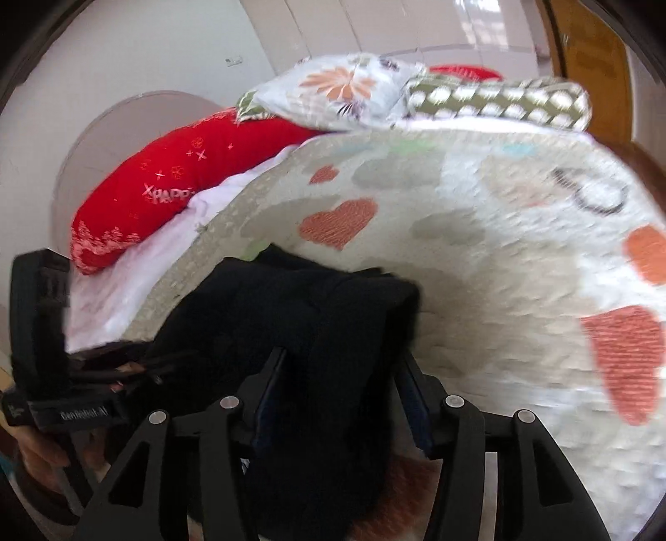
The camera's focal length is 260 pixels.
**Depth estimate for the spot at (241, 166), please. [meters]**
0.588 meters

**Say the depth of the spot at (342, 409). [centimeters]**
10.3 centimeters

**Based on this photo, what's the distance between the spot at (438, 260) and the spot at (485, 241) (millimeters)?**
45 millimeters

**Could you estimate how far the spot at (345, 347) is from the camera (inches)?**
4.5 inches

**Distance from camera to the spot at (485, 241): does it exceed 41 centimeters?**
nope

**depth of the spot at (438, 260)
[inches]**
7.5 inches

